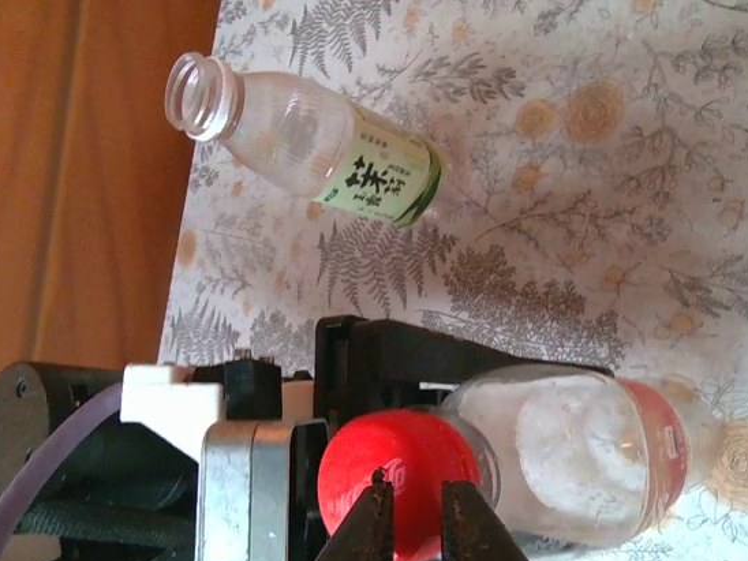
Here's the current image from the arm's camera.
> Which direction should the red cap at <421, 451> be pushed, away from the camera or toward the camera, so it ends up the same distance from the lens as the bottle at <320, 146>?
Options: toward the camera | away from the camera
away from the camera
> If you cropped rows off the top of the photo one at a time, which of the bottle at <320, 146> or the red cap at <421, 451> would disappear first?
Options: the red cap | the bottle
the bottle
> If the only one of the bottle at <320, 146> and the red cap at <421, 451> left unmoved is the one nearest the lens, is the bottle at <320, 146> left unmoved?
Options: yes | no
no
